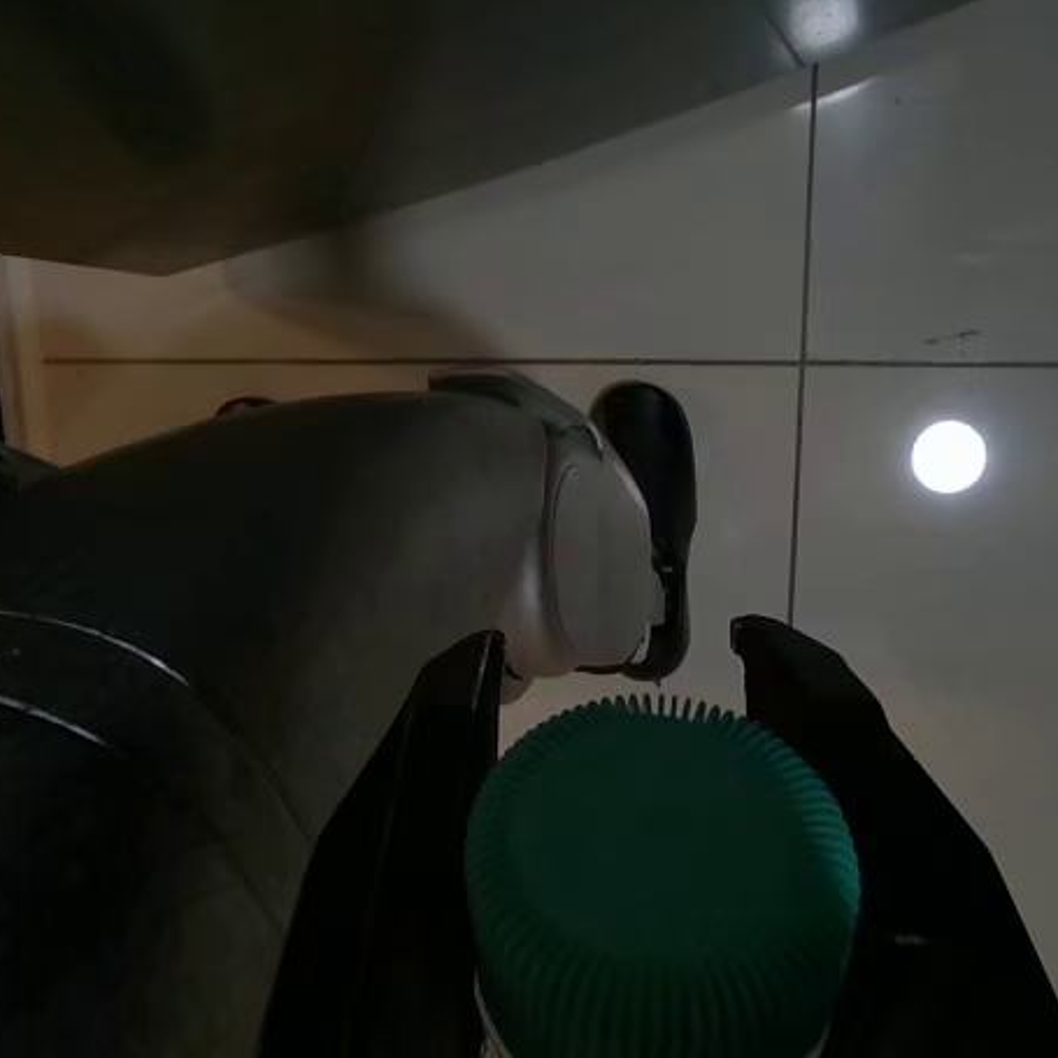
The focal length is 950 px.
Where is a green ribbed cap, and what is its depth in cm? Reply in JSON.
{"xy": [663, 861], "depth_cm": 7.1}
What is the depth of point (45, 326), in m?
0.69
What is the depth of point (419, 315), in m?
0.62
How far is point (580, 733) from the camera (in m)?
0.08
